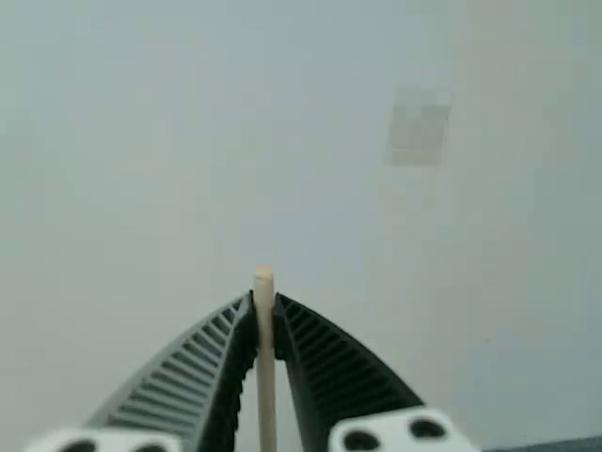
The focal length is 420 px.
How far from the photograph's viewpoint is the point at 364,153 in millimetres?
392

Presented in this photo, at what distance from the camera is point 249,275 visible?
41.2 centimetres

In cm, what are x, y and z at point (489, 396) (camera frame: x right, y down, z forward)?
(22.3, 19.6, 49.9)

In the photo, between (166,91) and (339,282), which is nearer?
(166,91)

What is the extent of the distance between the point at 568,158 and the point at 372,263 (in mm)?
218

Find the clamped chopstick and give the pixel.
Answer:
(264,376)

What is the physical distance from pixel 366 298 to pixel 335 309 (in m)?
0.03

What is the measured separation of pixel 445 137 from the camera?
398 mm

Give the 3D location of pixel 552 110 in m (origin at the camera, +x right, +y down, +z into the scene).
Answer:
(0.239, -0.112, 0.402)

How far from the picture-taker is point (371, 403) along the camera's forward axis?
3.25 inches

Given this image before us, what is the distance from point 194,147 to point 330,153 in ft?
0.40

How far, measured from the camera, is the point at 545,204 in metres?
0.43

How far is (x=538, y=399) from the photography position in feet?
1.68

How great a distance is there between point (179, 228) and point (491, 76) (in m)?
0.32

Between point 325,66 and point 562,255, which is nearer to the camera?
point 325,66

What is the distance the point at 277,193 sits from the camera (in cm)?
39.2

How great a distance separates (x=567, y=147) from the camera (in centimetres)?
41.6
